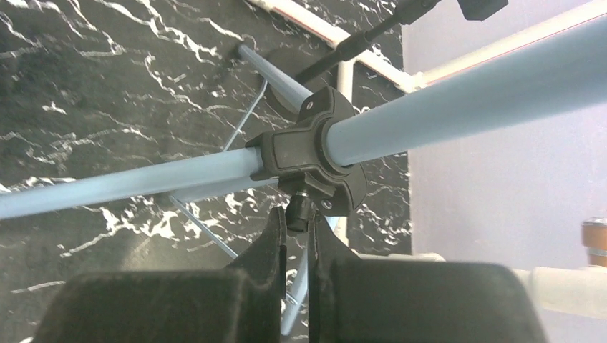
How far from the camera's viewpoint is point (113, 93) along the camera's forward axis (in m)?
0.317

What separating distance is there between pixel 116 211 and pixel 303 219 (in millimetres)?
257

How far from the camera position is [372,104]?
23.36 inches

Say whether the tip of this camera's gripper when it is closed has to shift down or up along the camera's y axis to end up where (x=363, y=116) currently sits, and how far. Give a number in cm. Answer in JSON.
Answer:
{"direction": "up", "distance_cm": 4.2}

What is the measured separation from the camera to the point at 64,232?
276 mm

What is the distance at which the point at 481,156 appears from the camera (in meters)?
0.539

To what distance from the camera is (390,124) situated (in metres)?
0.109

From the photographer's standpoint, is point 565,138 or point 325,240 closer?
point 325,240

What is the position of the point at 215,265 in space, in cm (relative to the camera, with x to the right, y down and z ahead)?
(-10.3, 10.5, 35.8)

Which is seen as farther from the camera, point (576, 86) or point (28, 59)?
point (28, 59)

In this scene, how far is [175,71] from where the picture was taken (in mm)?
361

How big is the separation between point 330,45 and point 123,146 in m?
0.365

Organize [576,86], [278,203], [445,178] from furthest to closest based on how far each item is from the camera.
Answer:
[445,178] > [278,203] > [576,86]

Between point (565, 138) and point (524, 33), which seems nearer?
point (565, 138)

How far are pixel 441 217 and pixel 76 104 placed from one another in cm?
57.0

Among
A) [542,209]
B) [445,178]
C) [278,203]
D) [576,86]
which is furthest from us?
[445,178]

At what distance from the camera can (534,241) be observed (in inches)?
18.17

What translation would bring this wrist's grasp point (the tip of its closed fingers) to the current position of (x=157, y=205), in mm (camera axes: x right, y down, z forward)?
(-154, 14, 179)

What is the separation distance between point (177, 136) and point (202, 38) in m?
0.134

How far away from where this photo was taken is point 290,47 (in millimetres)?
481

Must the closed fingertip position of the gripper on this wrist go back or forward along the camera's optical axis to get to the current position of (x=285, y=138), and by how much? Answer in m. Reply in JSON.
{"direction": "back", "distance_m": 0.023}

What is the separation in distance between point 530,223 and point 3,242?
62.9cm

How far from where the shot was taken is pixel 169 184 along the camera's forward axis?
140mm

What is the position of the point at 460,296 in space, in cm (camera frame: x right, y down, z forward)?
(1.6, 1.2, 3.2)

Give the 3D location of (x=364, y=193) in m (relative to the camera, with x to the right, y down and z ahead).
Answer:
(0.029, 0.009, 0.150)

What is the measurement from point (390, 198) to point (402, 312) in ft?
1.886

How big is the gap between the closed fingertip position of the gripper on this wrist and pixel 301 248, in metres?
0.042
